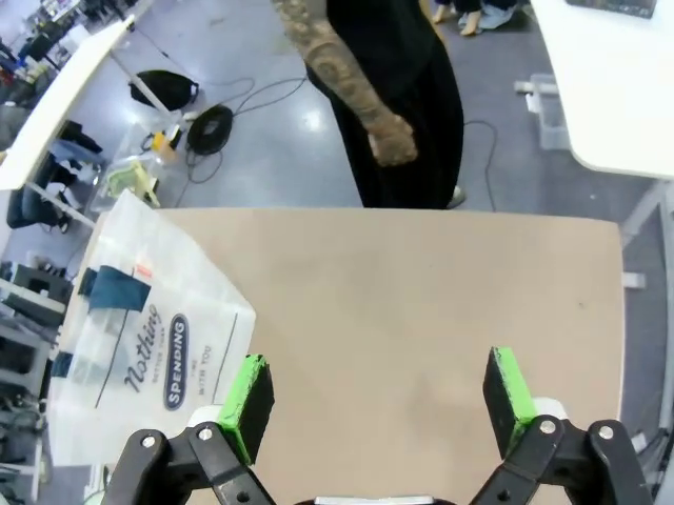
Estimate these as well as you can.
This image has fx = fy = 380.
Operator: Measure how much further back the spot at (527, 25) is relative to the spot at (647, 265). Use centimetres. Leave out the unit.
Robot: 75.6
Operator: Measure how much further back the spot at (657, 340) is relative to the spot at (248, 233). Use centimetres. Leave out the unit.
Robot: 37.7
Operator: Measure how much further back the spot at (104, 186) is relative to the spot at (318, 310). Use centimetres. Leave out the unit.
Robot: 188.2
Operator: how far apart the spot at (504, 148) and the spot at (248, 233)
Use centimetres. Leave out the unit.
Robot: 136.2
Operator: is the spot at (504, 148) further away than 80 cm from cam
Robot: Yes.
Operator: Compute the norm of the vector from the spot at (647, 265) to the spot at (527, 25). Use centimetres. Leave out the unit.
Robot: 170.1
